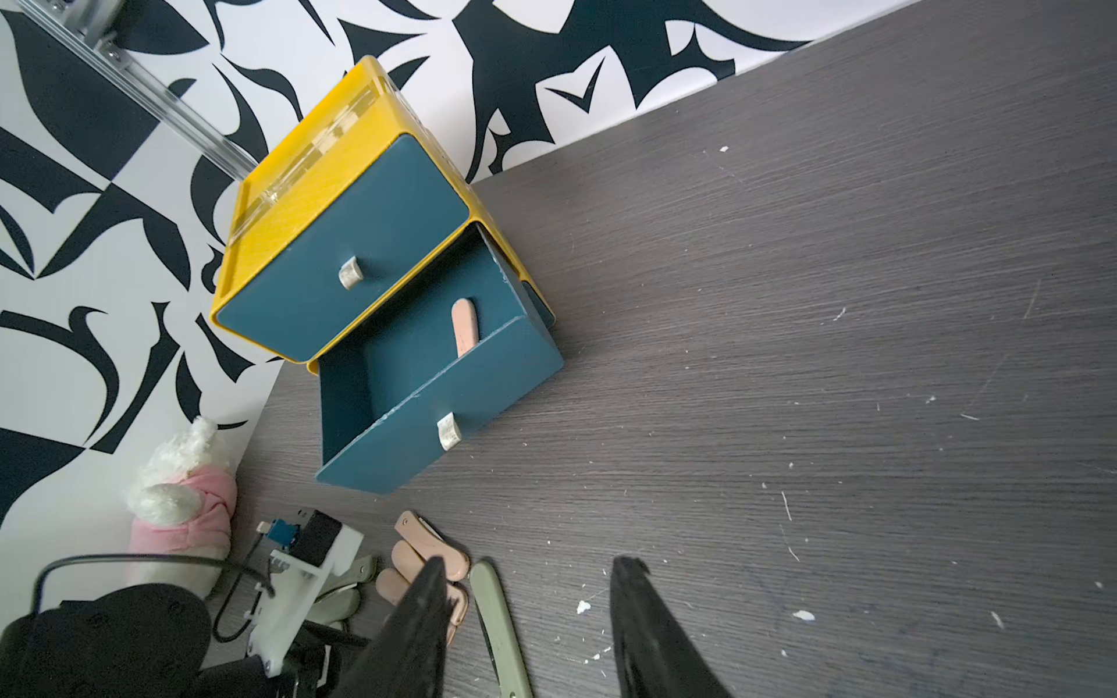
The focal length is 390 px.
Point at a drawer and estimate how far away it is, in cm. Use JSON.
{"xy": [401, 209], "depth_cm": 26.6}
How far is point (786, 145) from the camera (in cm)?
37.4
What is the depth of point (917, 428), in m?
0.24
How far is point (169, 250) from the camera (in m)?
0.61
